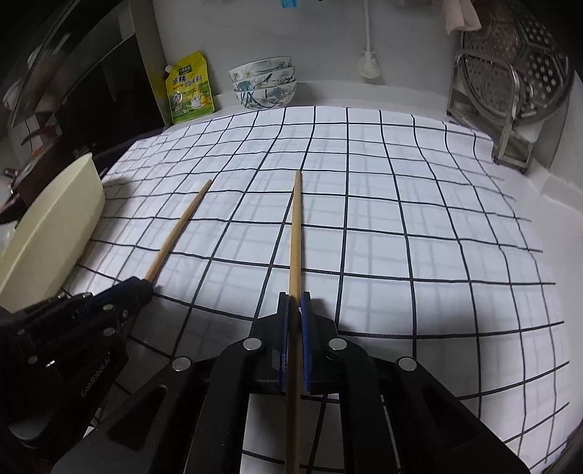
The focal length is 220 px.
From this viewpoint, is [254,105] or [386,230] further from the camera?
[254,105]

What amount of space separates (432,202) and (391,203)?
41 millimetres

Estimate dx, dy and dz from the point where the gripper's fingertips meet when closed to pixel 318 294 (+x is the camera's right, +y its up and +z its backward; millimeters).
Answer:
(14, 9, -3)

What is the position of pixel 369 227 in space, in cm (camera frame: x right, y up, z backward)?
(5.7, 1.6, -16.0)

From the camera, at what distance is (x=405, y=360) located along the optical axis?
6.5cm

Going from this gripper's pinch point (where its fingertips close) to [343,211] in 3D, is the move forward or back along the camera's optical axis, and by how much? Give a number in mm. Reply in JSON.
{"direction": "forward", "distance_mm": 44}

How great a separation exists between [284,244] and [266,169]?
10.6 centimetres

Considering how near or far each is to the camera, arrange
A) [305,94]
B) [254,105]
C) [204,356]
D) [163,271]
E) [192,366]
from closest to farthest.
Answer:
[192,366] < [204,356] < [163,271] < [254,105] < [305,94]

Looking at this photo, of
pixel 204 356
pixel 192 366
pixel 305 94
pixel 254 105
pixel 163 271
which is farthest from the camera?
pixel 305 94

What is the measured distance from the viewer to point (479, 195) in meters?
0.166

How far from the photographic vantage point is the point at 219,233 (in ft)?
0.570

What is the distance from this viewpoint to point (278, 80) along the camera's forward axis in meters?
0.290

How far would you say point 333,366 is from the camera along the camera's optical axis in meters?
0.068

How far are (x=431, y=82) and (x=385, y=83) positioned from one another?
0.353ft

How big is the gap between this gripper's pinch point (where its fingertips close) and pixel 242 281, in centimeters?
4.0

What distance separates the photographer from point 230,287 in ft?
0.465

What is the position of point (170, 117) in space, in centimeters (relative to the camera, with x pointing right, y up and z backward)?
(-31.1, 33.3, -43.5)

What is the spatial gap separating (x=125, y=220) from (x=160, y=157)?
0.489ft

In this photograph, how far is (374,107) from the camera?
13.75 inches

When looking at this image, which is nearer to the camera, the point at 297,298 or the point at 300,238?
the point at 297,298

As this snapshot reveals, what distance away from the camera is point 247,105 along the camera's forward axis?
33.1 centimetres

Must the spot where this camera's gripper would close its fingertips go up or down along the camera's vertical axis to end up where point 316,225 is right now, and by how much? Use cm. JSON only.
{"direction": "up", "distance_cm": 5.4}

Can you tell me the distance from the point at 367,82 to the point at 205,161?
36.5cm

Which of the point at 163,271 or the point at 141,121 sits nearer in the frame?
the point at 163,271

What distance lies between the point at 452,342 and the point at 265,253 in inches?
5.39

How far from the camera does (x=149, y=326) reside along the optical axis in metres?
0.127

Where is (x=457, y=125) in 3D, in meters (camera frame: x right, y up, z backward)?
(0.230, 0.171, -0.213)
